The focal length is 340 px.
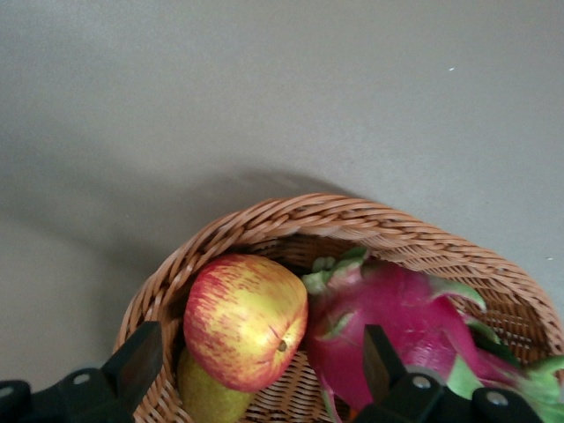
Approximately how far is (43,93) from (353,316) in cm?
23.6

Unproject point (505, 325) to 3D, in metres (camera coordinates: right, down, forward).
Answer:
(0.178, 0.089, 0.273)

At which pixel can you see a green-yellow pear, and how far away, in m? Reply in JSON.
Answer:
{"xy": [207, 402], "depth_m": 0.220}

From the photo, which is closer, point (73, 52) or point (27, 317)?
point (73, 52)

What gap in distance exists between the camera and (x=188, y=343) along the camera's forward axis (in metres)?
0.188

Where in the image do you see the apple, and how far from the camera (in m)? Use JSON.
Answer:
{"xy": [246, 322], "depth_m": 0.172}

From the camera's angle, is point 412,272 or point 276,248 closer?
point 412,272

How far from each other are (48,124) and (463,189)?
12.39 inches

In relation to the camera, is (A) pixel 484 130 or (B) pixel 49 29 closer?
(B) pixel 49 29

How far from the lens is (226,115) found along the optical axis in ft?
0.781

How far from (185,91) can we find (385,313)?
19.1cm

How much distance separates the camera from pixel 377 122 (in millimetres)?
259

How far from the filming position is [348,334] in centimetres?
19.7

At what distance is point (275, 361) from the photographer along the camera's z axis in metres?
0.180

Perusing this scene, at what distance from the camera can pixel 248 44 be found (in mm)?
229

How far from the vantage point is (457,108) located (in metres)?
0.269

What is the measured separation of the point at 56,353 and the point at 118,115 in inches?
7.39

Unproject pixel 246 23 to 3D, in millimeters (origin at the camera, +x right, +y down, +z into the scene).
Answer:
(-26, -127, 225)

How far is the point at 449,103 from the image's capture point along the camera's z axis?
266mm
